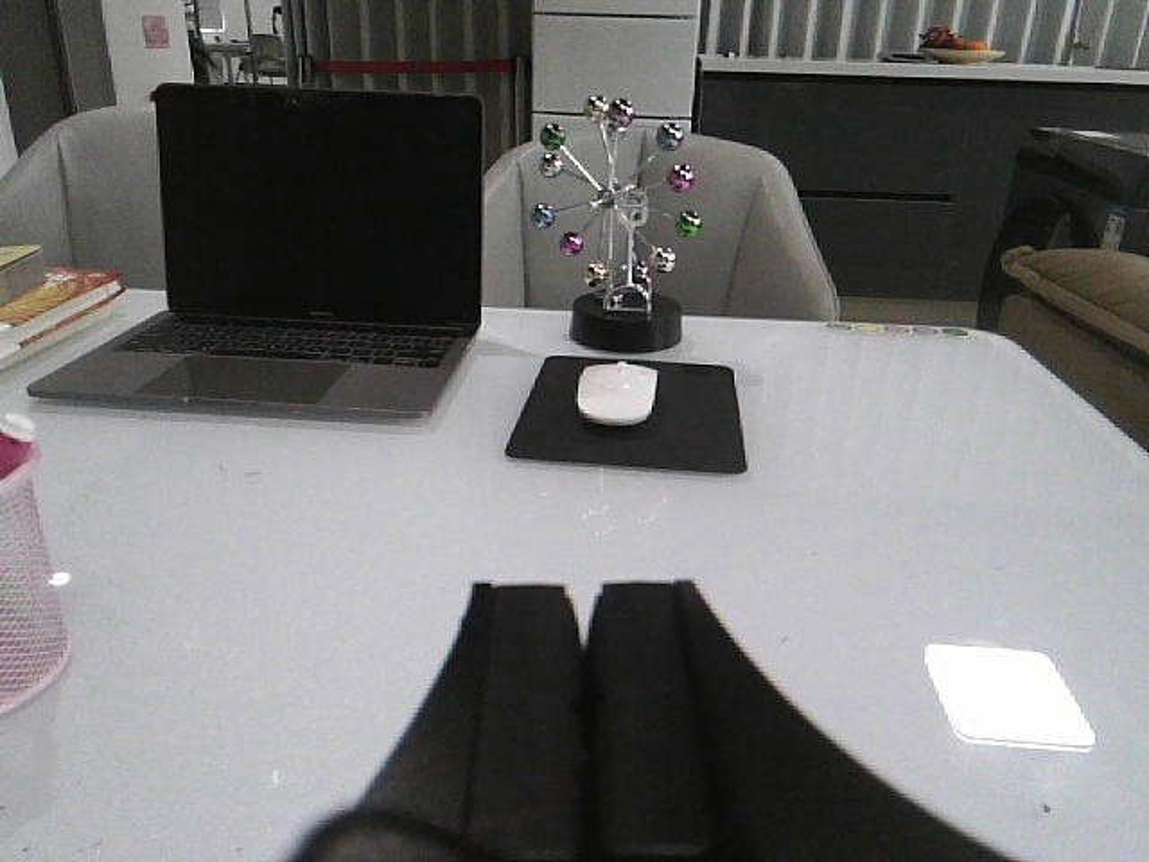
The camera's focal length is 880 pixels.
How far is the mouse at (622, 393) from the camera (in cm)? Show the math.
Physical size ≈ 5.6 cm
Edge pixels: (579, 389), (654, 397)
Size in the image = √((654 − 579)² + (397 − 389)²) = 75 px
Depth = focal length × physical size ÷ size in the image = 880 × 5.6 ÷ 75 = 65.7 cm
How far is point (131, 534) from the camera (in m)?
0.51
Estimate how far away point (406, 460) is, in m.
0.60
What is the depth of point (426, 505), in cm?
54.4
